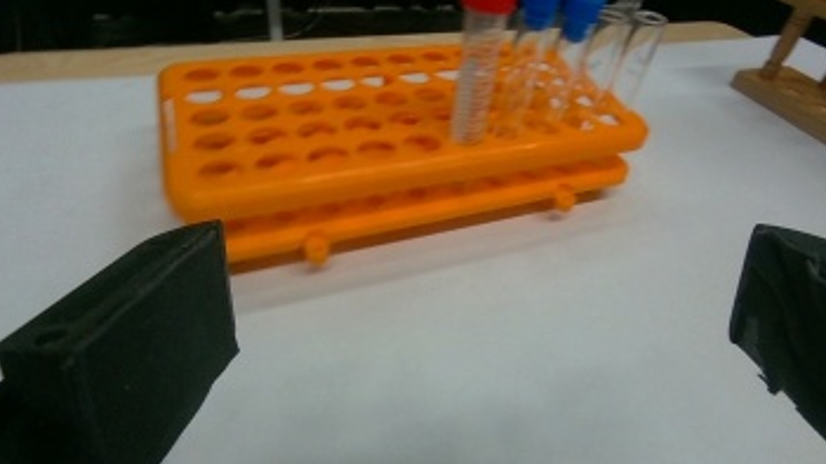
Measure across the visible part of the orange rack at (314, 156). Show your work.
Physical span ≈ 23.7 cm
Edge pixels: (162, 168), (643, 137)
Span in the image = √((643 − 162)² + (168 − 137)²) = 482 px
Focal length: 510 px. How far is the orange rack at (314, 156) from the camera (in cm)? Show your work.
Distance = focal length × physical span ÷ span in the image = 510 × 23.7 ÷ 482 = 25.1 cm
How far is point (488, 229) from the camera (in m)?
0.275
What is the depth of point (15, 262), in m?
0.224
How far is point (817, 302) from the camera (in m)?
0.070
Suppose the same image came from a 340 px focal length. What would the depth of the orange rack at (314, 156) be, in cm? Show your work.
Distance = focal length × physical span ÷ span in the image = 340 × 23.7 ÷ 482 = 16.7 cm
